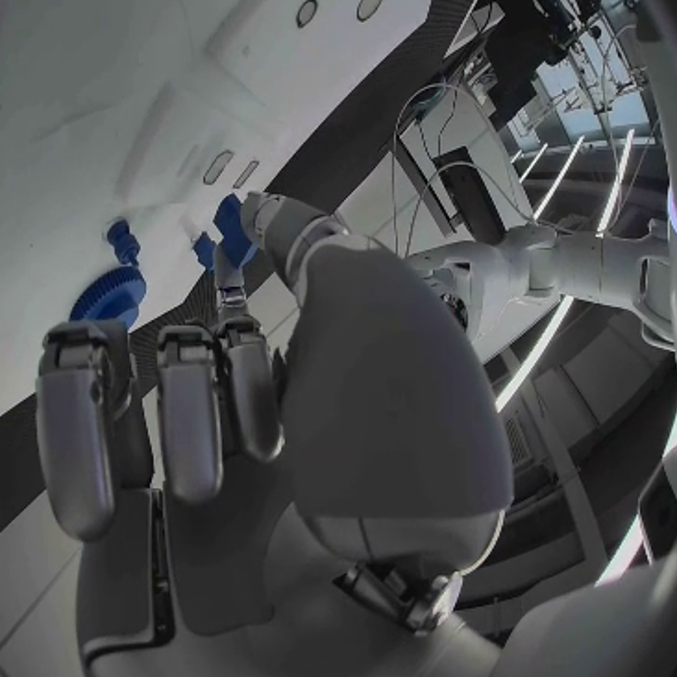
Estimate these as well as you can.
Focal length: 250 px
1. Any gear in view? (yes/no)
Yes
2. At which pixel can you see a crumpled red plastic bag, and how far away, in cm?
This image doesn't seem to have a crumpled red plastic bag in it.
